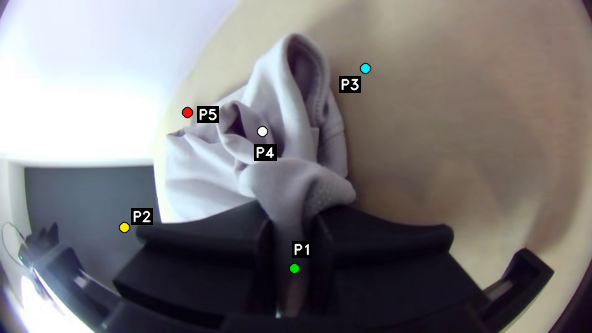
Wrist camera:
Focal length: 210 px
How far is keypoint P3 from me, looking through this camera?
9.0 centimeters
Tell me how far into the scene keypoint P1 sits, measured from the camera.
6.8 centimeters
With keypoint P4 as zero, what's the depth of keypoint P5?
17.0 centimeters
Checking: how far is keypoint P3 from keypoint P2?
181.8 centimeters
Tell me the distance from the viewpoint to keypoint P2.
111.6 centimeters
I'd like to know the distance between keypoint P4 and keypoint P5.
22.2 centimeters
